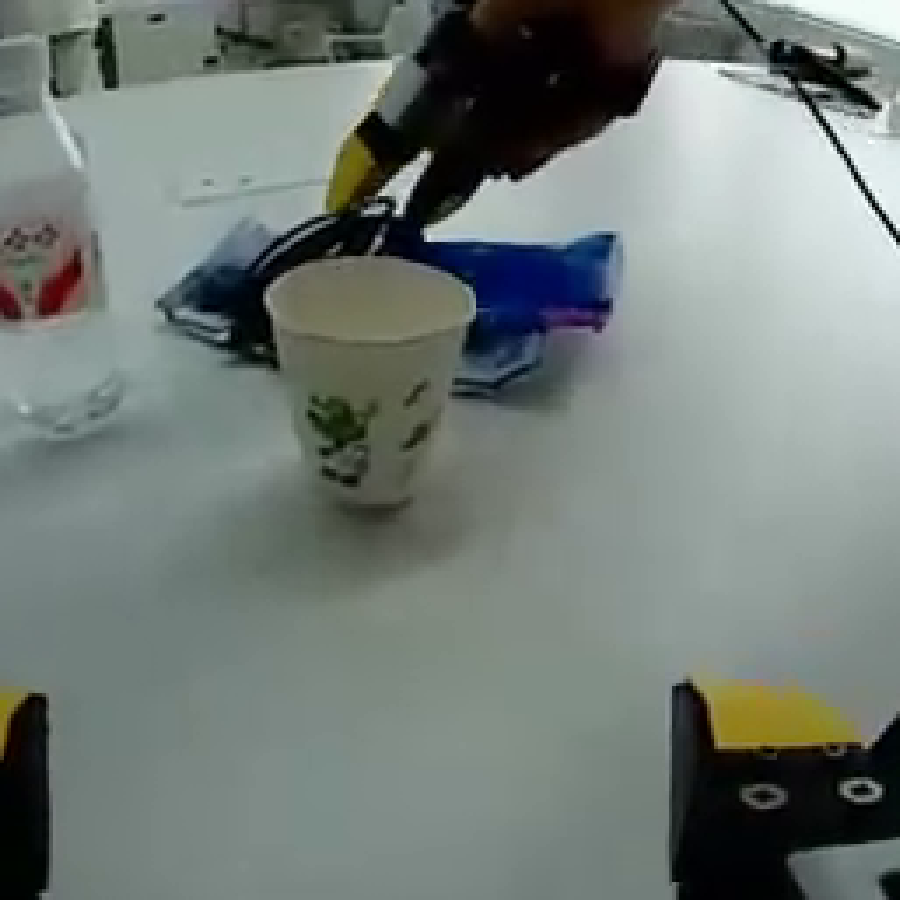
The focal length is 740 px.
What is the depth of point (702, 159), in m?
0.739
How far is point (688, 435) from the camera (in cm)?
32.3
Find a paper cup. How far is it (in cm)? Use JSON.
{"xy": [393, 351], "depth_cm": 24.0}
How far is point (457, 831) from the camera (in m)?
0.173
